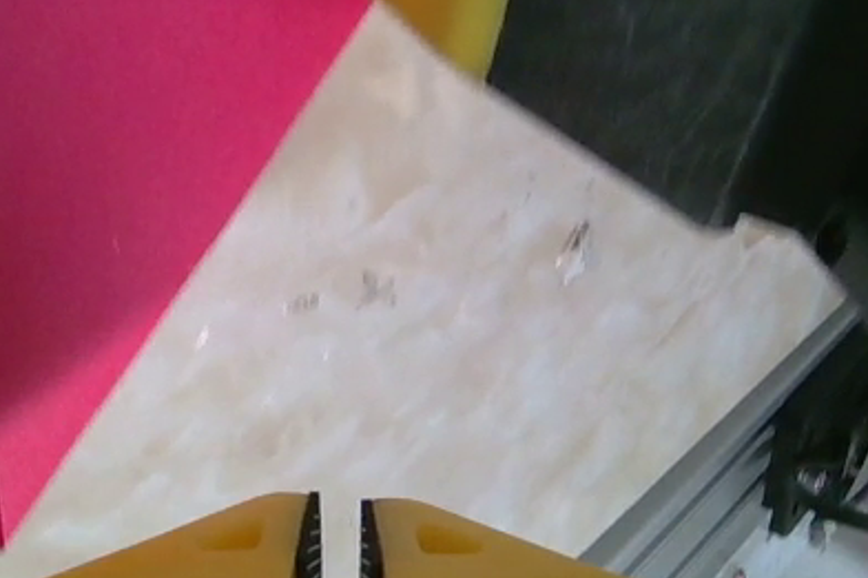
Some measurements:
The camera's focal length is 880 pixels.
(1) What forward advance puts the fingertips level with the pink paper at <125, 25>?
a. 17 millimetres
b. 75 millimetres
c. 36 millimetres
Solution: c
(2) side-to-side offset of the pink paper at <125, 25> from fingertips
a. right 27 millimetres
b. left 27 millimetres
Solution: b
